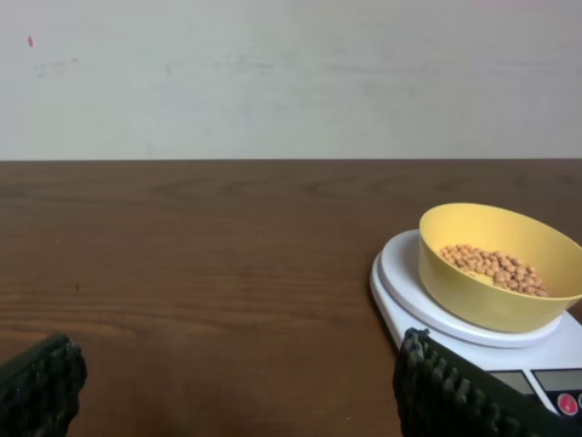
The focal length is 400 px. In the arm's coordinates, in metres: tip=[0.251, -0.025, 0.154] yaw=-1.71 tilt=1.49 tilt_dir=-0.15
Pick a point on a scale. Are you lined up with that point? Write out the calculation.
Scale: at (551, 362)
Spot straight below the gripper: below the image
Gap right in the image ~ 0.226 m
Gap up in the image ~ 0.122 m
Image right, in the arm's axes = (cos(yaw), sin(yaw)) = (cos(-1.71), sin(-1.71)) = (-0.139, -0.990)
Image up, in the arm's axes = (-sin(yaw), cos(yaw)) = (0.990, -0.139)
Move = gap right * image right + gap up * image up = 0.226 * (-0.139, -0.990) + 0.122 * (0.990, -0.139) = (0.089, -0.241) m
New position = tip + move = (0.251, -0.025) + (0.089, -0.241) = (0.340, -0.266) m
Length of the move = sqrt(0.089**2 + (-0.241)**2) = 0.257 m
Lined up (within 0.02 m)? 0.257 >= 0.02, so no
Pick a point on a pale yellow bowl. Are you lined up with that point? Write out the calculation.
Pale yellow bowl: at (491, 228)
Spot straight below the gripper: below the image
Gap right in the image ~ 0.221 m
Gap up in the image ~ 0.224 m
Image right, in the arm's axes = (cos(yaw), sin(yaw)) = (cos(-1.71), sin(-1.71)) = (-0.139, -0.990)
Image up, in the arm's axes = (-sin(yaw), cos(yaw)) = (0.990, -0.139)
Move = gap right * image right + gap up * image up = 0.221 * (-0.139, -0.990) + 0.224 * (0.990, -0.139) = (0.191, -0.250) m
New position = tip + move = (0.251, -0.025) + (0.191, -0.250) = (0.442, -0.275) m
Length of the move = sqrt(0.191**2 + (-0.250)**2) = 0.315 m
Lined up (within 0.02 m)? 0.315 >= 0.02, so no
